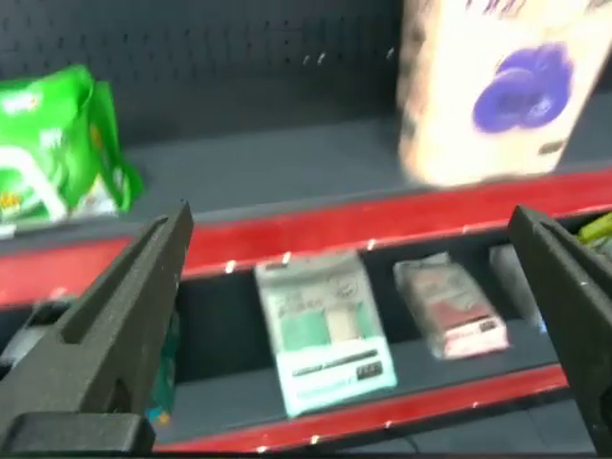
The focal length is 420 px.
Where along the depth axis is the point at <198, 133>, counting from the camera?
45.6 centimeters
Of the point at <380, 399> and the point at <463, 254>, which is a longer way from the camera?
the point at <463, 254>
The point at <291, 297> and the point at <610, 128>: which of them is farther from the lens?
the point at <291, 297>
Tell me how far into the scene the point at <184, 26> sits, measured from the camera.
52.3 centimeters
